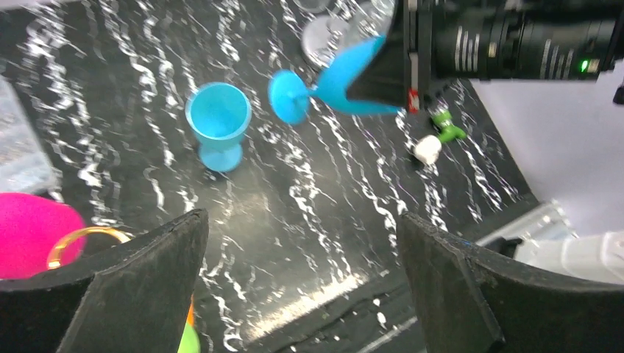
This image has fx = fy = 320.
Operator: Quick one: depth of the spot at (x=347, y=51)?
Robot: approx. 35.3 cm
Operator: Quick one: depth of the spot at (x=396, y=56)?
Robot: approx. 28.6 cm
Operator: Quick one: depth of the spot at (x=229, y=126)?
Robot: approx. 50.9 cm
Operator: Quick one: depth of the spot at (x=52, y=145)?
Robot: approx. 51.8 cm
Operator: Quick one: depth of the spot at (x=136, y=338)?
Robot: approx. 8.8 cm
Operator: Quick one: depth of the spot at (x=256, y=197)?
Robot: approx. 57.8 cm
